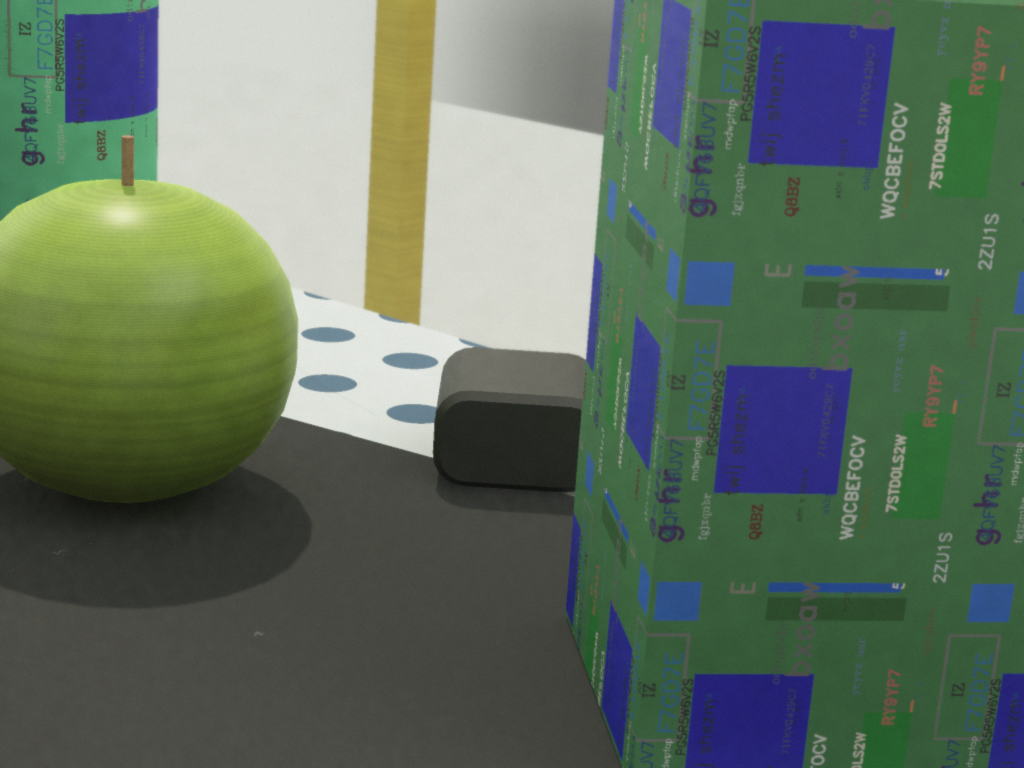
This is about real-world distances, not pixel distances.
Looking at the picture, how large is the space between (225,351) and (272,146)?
496.1 centimetres

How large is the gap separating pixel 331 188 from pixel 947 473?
454.2 centimetres

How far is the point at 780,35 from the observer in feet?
0.86

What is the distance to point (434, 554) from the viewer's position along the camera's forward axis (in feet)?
1.27

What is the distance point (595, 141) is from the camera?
5661mm

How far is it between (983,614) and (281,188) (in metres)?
4.51

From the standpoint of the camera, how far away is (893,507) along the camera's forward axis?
0.944 ft

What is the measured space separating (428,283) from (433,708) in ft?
11.87

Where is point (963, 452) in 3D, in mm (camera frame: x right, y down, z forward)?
(69, 10, 286)

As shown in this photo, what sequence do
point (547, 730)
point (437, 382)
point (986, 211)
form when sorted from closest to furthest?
1. point (986, 211)
2. point (547, 730)
3. point (437, 382)

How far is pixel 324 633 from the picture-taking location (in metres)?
0.35

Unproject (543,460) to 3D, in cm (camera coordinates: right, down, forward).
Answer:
(0.7, 1.7, 42.1)

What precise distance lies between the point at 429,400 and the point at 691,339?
215mm

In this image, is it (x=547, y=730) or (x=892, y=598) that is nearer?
(x=892, y=598)

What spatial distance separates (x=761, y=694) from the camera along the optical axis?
295mm

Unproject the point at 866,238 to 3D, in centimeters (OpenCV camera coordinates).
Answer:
(5.2, -2.1, 27.4)

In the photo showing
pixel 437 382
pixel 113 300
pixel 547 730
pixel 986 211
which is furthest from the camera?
pixel 437 382

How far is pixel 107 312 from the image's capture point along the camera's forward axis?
36.6 centimetres

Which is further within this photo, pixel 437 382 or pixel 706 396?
pixel 437 382

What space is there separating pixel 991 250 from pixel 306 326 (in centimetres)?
29.6

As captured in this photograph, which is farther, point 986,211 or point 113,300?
point 113,300

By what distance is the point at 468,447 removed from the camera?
42.0cm

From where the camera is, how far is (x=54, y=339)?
1.201ft
